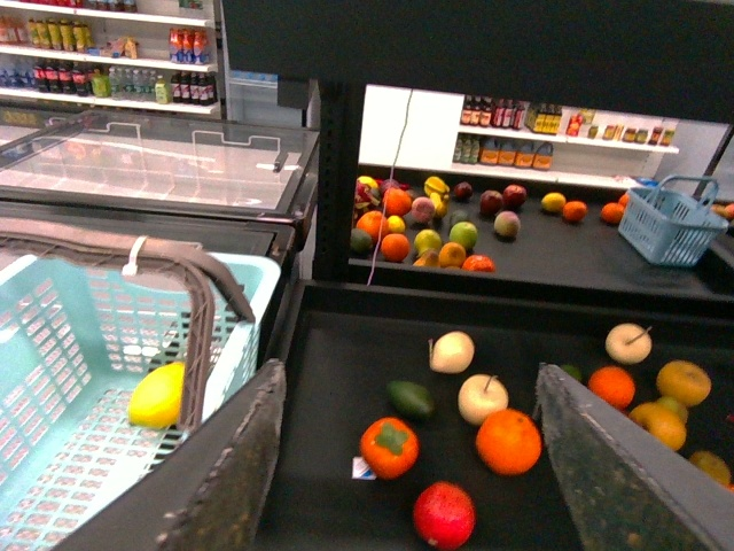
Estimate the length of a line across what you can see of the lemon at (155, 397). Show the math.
Real size ≈ 6.6 cm
Edge pixels: (152, 427), (159, 367)
Apparent size = sqrt((159 - 152)^2 + (427 - 367)^2) = 60 px
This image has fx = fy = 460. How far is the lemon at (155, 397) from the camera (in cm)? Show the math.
Distance from the camera = focal length * real size / apparent size = 460 * 6.6 / 60 = 50.6 cm
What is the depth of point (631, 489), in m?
0.070
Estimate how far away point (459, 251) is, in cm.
122.8
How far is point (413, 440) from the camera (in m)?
0.698
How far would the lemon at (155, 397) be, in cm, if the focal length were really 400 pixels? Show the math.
Distance from the camera = focal length * real size / apparent size = 400 * 6.6 / 60 = 44.0 cm
